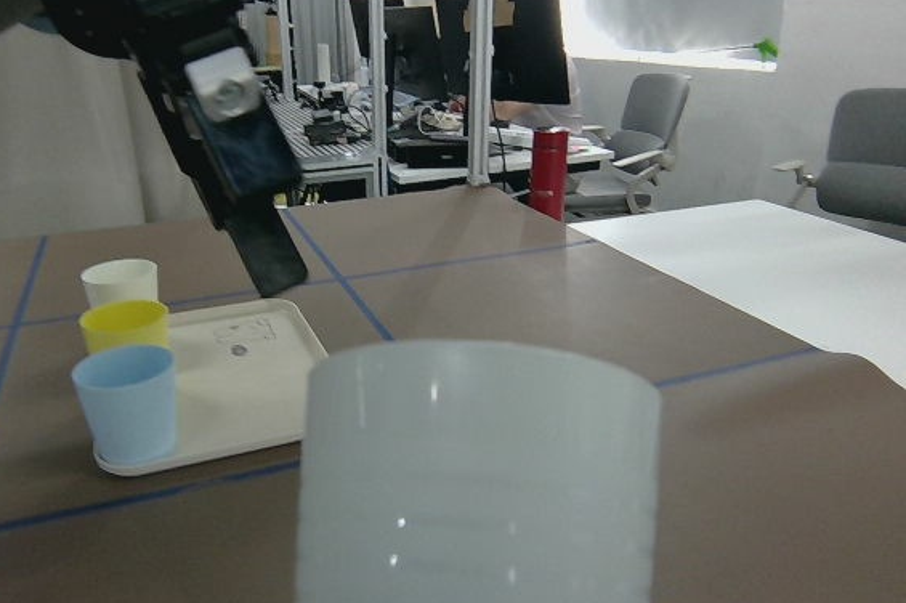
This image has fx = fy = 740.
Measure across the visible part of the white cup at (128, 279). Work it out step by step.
Physical size: about 7.3 cm
Opposite edges: (83, 286), (156, 276)
Size in pixels = sqrt((156 - 83)^2 + (286 - 276)^2) = 74 px
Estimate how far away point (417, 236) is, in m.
1.164
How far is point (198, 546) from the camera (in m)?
0.513
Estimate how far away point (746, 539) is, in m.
0.501
